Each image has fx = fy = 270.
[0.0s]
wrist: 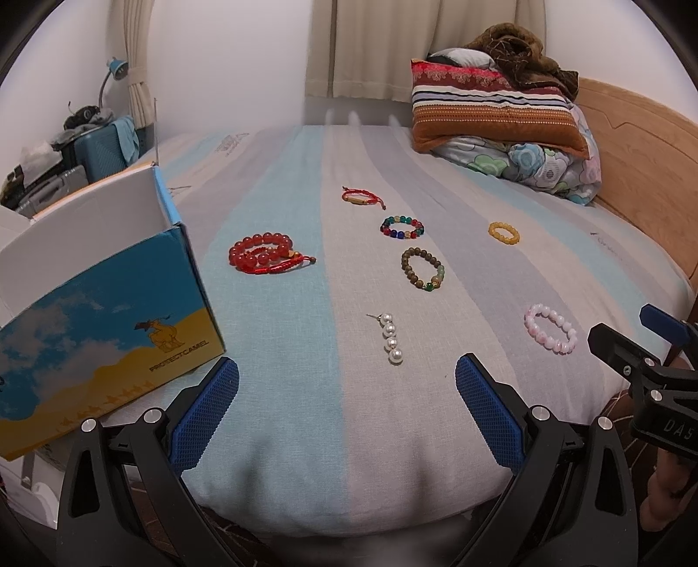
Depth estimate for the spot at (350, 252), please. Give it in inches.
12.7 inches.
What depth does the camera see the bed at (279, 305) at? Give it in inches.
9.8 inches.
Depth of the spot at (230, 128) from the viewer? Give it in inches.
41.9 inches.
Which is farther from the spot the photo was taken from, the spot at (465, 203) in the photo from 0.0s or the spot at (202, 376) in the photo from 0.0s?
The spot at (465, 203) in the photo from 0.0s.
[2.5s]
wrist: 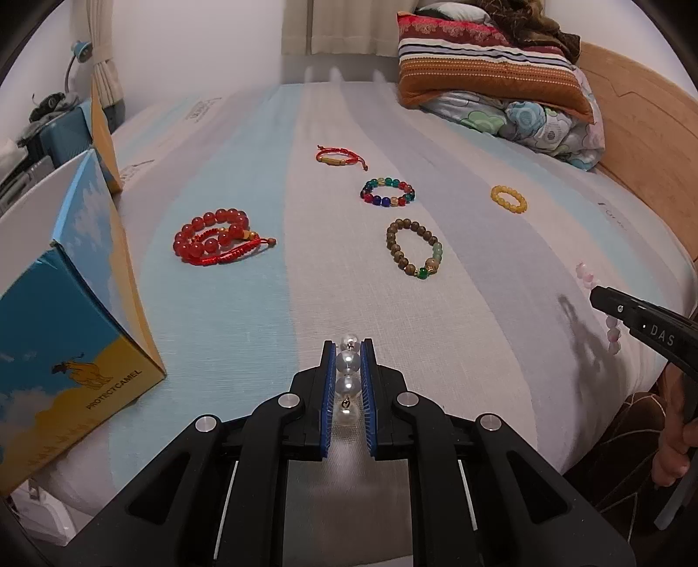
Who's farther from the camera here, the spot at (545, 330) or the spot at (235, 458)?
The spot at (545, 330).
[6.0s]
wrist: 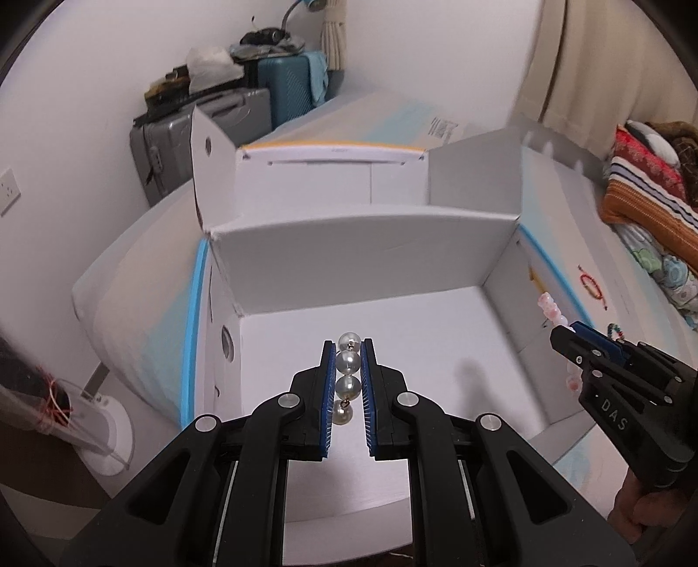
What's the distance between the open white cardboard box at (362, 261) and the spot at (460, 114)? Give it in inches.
46.3 inches.
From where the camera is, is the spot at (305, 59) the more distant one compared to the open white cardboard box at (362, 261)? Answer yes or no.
Yes.
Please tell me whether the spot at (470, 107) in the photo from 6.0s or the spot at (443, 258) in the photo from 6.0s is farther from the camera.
The spot at (470, 107) in the photo from 6.0s.
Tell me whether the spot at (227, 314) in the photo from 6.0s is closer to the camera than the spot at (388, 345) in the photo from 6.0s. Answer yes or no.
Yes.
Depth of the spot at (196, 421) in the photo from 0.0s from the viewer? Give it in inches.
2.7 inches.
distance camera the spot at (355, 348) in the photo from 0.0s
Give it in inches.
8.5 inches.
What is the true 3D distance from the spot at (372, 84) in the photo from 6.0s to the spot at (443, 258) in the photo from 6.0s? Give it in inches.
47.2 inches.
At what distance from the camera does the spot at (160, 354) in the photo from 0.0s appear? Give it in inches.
6.2 inches.
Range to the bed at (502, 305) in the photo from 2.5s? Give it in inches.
7.8 inches.
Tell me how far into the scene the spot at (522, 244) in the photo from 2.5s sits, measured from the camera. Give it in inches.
10.0 inches.
